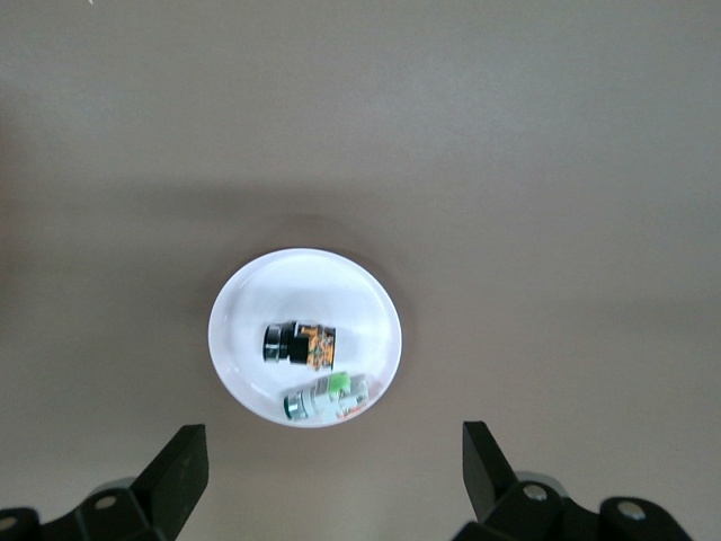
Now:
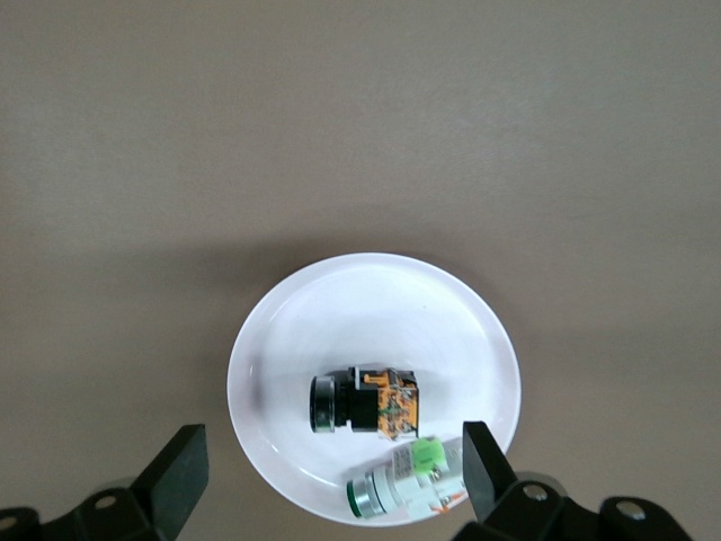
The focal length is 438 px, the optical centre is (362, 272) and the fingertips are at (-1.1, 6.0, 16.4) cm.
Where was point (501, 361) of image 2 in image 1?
[393, 328]
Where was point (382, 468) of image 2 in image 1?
[308, 389]
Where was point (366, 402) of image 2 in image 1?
[301, 345]
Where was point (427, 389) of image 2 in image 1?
[343, 340]
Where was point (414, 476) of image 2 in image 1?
[327, 394]
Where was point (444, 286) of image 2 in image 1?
[362, 276]
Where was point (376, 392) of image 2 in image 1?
[308, 339]
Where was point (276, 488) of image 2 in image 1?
[237, 397]
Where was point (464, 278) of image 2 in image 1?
[376, 275]
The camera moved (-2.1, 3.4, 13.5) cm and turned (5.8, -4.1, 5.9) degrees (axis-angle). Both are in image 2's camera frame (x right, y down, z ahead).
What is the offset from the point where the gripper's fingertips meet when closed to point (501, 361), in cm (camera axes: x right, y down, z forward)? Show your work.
In image 1: (393, 328)
Lens distortion: small
With the camera's turn undone = (393, 328) rotated by (-5.8, 4.1, -5.9) degrees = (434, 369)
Disparity in x = 434 - 501 = -67 px
Pixels from centre = 434 - 362 = 72 px
Depth = (focal length · move right - pixels from centre · move ahead) / disparity = (438 · (-2.1) - 72 · 13.5) / (-67) = (-919.8 - 972) / (-67) = -1891.8 / (-67) = 28.2 cm
Right of the camera = (x - centre x) · depth / focal length = (501 - 362) · 28.2 / 438 = 8.9 cm
Down from the camera = (y - centre y) · depth / focal length = (361 - 272) · 28.2 / 438 = 5.7 cm
Offset = (right, down, depth) - fingertips = (8.9, 5.7, 28.2) - (-1.1, 6.0, 16.4) = (10.0, -0.3, 11.8) cm
Between the fingers? no
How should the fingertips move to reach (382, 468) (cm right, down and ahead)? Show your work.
In image 1: (308, 389)
Lens distortion: small
With the camera's turn undone = (308, 389) rotated by (-5.8, 4.1, -5.9) degrees = (353, 441)
Disparity in x = 353 - 382 = -29 px
Pixels from centre = 353 - 362 = -9 px
Depth = (focal length · move right - pixels from centre · move ahead) / disparity = (438 · (-2.1) - (-9) · 13.5) / (-29) = (-919.8 - (-121.5)) / (-29) = -798.3 / (-29) = 27.5 cm
Right of the camera = (x - centre x) · depth / focal length = (382 - 362) · 27.5 / 438 = 1.3 cm
Down from the camera = (y - centre y) · depth / focal length = (468 - 272) · 27.5 / 438 = 12.3 cm
Offset = (right, down, depth) - fingertips = (1.3, 12.3, 27.5) - (-1.1, 6.0, 16.4) = (2.4, 6.3, 11.1) cm
Between the fingers? no
